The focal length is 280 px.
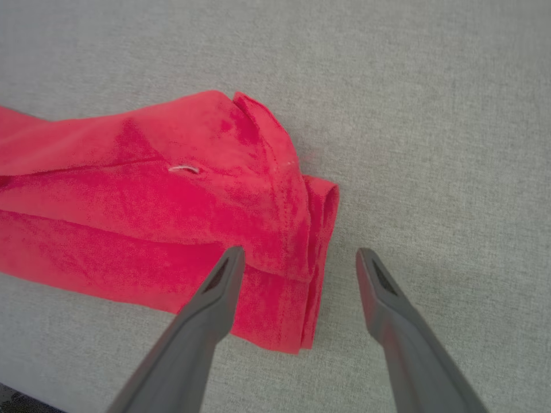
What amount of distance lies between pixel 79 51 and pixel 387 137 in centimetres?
26.6

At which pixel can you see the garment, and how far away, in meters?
(159, 212), 0.171 meters

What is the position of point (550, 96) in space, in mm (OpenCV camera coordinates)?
(190, -76, 175)

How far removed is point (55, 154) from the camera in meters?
0.177

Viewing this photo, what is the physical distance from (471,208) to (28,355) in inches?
12.52

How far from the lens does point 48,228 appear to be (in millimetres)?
204

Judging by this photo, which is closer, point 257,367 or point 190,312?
point 190,312

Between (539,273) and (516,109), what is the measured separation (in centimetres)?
10.9

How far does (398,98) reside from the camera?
19.1cm

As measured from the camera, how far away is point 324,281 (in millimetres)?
172

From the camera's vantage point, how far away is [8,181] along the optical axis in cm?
19.5

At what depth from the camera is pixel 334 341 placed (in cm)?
16.6

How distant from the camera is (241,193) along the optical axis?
14.1 cm

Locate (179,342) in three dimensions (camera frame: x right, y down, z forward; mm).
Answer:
(-23, 33, 69)

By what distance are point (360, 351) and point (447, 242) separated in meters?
0.084

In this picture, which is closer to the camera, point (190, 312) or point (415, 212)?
point (190, 312)

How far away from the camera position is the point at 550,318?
0.146 m
